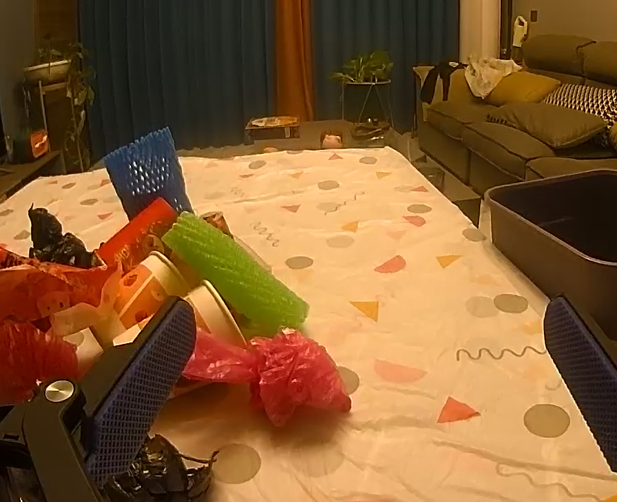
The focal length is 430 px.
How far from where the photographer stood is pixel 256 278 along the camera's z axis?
0.312 m

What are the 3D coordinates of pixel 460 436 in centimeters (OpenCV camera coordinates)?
(9.1, 12.1, 24.1)

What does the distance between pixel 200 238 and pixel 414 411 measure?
188 mm

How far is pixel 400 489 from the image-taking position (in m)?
0.214

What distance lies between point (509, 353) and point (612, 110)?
195.0 cm

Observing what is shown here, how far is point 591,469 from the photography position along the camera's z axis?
0.192 meters

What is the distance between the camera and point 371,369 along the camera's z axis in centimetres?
30.7

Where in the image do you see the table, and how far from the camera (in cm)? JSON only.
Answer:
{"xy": [438, 284], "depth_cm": 39.9}

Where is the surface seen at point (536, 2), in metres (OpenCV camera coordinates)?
(1.750, -1.899, 2.545)

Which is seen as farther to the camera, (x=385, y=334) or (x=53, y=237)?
(x=53, y=237)

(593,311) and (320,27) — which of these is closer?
(593,311)

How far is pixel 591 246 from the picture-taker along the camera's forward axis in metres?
0.498

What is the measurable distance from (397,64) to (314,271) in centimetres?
333.7

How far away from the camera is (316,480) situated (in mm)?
226

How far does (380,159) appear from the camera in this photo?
763 mm

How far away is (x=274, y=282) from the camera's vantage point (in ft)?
1.072

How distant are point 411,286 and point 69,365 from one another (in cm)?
30.9

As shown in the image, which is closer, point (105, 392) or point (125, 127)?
point (105, 392)
